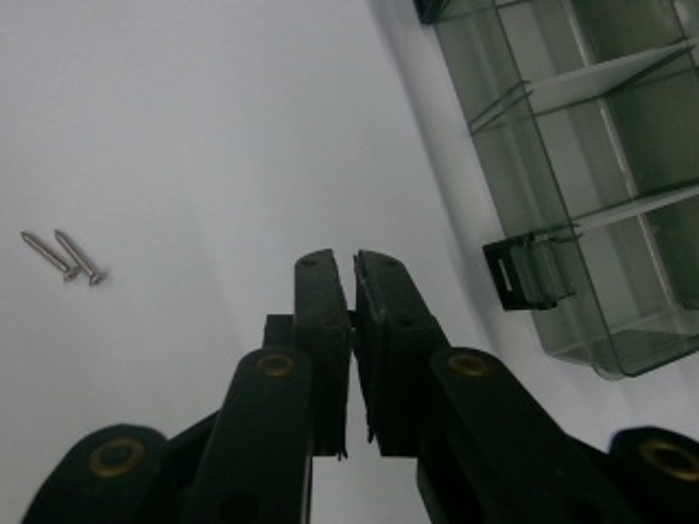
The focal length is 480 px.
Operator: From the camera's point of view, is the spot at (658, 352) or the spot at (507, 479) farther away? Answer in a sentence.
Robot: Comparing the spot at (507, 479) with the spot at (658, 352), the object at greater depth is the spot at (658, 352).
Operator: Please report the distance between the lens and the spot at (621, 337). Give it in centimeters. Answer in a sentence.
Robot: The estimated depth of the spot at (621, 337) from the camera is 20 cm.
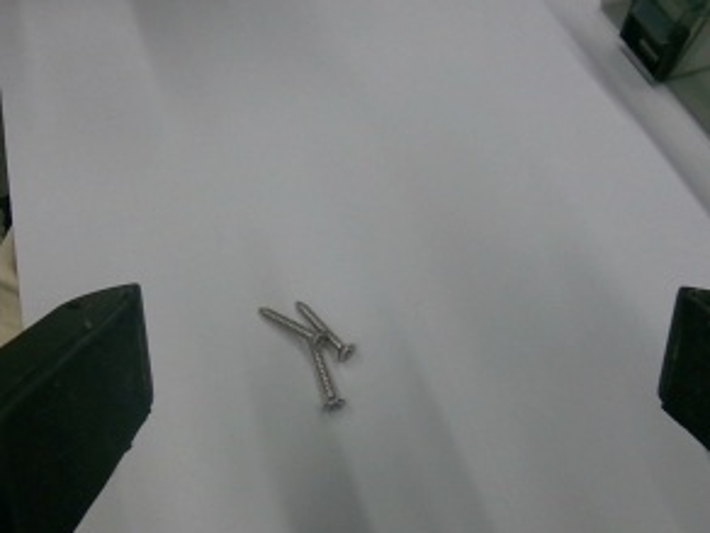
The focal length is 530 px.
Operator: Please report the distance between the lens and the spot at (122, 142). Give it in centimeters. Answer in a sentence.
Robot: The estimated depth of the spot at (122, 142) from the camera is 20 cm.
